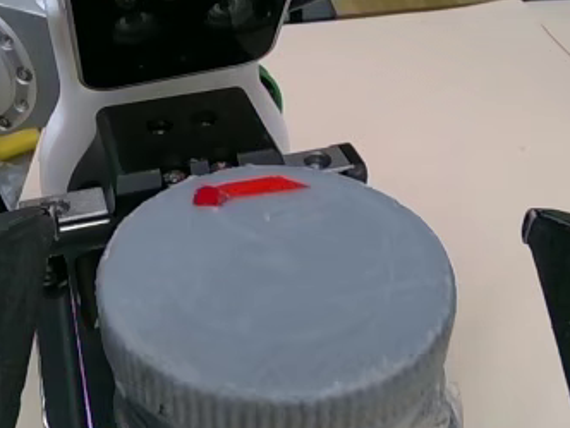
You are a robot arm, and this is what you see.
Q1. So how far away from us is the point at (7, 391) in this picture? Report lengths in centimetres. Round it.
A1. 8 centimetres.

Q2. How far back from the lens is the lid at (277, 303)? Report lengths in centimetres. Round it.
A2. 8 centimetres.

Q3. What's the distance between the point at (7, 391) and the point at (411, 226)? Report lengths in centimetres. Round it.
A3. 6 centimetres.

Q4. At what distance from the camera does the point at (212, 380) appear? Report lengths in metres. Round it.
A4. 0.07 metres.

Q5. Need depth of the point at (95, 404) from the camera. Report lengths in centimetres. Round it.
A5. 11 centimetres.

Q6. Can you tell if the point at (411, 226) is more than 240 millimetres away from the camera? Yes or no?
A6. No.

